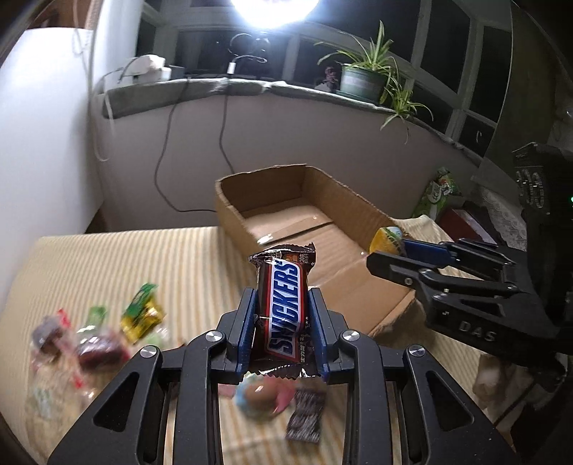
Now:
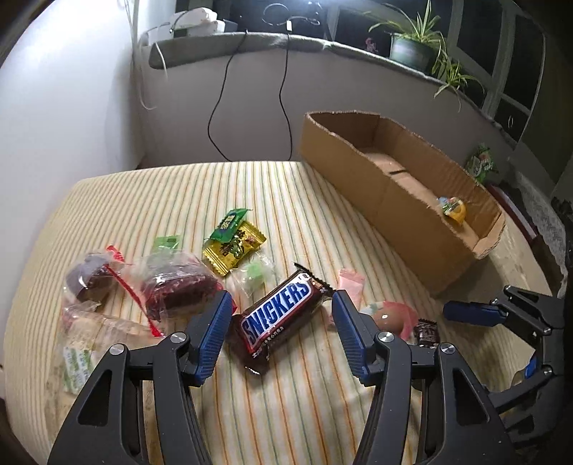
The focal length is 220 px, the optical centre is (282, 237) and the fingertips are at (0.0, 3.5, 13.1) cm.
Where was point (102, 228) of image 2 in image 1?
[54, 294]
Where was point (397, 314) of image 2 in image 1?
[272, 387]
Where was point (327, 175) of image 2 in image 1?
[236, 243]
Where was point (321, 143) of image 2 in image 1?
[225, 214]
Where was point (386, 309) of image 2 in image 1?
[262, 381]
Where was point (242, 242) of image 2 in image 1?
[146, 317]
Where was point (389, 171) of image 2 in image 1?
[305, 228]
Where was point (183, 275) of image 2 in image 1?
[103, 343]
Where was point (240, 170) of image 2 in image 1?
[159, 240]
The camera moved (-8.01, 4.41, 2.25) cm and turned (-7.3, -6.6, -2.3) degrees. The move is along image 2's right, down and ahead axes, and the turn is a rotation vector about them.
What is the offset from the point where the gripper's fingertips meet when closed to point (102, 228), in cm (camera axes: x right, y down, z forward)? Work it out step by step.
Match in image 1: (54, 294)
Lens distortion: too large to triangulate
Depth by eye ≈ 17.0 cm
Right of the camera ≈ -18.5 cm
Down from the camera ≈ -0.9 cm
Offset = (right, down, depth) − fingertips = (-18.5, -0.9, 17.0) − (0.0, 3.5, 13.1) = (-18.5, -4.4, 3.9) cm
Between the fingers? no
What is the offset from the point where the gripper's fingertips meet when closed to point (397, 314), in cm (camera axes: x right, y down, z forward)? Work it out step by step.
Match in image 1: (272, 387)
Lens distortion: too large to triangulate
Depth by eye ≈ 13.8 cm
Right of the camera ≈ 8.4 cm
Down from the camera ≈ 5.6 cm
Offset = (right, down, depth) − fingertips = (8.4, 5.6, 13.8) − (0.0, 3.5, 13.1) = (8.4, 2.1, 0.7) cm
Between the fingers? no
